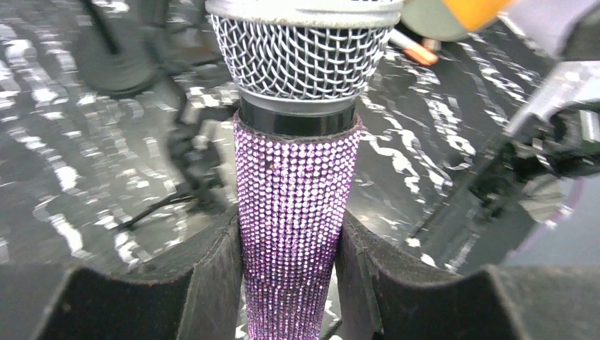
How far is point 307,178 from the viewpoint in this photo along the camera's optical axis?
8.5 cm

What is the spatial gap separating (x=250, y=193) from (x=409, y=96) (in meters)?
0.449

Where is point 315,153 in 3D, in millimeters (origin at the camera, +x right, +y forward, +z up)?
(6, 81, 5)

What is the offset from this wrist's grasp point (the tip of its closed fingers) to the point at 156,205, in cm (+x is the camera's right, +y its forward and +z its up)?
(-16.1, 21.3, -2.0)

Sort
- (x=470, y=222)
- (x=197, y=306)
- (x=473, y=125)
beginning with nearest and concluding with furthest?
(x=197, y=306)
(x=470, y=222)
(x=473, y=125)

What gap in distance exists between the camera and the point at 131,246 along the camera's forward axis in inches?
13.78

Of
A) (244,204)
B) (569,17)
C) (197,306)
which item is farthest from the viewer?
(569,17)

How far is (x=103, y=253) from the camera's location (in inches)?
13.49

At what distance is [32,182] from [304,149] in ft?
1.326

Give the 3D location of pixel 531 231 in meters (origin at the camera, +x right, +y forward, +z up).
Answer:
(0.361, 0.460, -0.090)

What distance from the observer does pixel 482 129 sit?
1.612 ft

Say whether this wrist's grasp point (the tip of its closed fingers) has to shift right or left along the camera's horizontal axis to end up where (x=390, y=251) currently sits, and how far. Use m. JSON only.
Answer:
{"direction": "right", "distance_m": 0.030}

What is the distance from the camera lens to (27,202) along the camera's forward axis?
1.116 ft

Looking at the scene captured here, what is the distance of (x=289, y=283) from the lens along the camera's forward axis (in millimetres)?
109

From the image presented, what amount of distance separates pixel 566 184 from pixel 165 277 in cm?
63.7

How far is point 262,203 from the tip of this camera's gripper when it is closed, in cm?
5.8

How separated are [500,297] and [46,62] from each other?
0.509 metres

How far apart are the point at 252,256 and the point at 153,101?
0.355 metres

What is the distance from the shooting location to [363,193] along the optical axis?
1.388 feet

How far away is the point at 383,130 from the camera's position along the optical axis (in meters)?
0.454

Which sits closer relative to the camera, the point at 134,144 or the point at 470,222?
the point at 134,144

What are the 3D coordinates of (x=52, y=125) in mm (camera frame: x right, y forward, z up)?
(-293, 365, 58)

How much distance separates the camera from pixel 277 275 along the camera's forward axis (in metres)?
0.108

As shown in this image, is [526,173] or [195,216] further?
[526,173]

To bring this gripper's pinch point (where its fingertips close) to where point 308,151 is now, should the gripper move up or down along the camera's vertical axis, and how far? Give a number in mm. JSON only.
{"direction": "up", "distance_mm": 23}

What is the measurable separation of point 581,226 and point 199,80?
0.625 metres

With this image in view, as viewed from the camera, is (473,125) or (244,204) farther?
(473,125)
